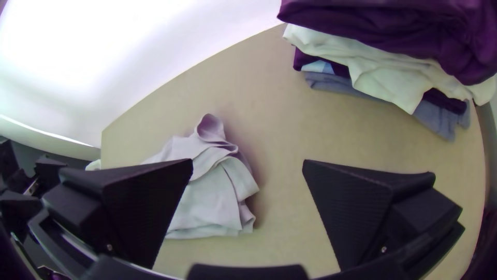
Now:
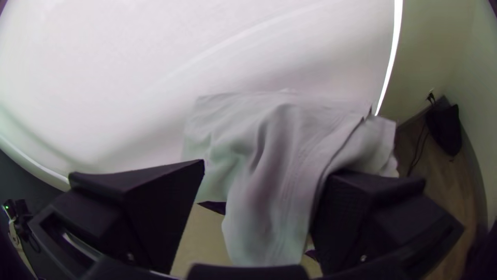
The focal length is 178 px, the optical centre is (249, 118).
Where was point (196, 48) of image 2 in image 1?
out of view
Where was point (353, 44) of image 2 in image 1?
out of view
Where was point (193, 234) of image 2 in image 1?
[258, 140]
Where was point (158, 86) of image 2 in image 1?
out of view
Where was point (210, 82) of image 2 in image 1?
out of view
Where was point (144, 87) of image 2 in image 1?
out of view
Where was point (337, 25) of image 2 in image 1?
out of view
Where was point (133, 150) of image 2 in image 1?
[151, 54]
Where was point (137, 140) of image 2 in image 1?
[160, 33]
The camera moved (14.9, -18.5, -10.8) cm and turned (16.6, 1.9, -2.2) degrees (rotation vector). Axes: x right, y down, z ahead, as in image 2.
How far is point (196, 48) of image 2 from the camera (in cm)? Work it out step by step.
In image 1: out of view, so can't triangulate
Depth by eye ~ 31.9 cm
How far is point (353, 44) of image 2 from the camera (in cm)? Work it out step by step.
In image 1: out of view, so can't triangulate
Depth by eye ~ 34.5 cm
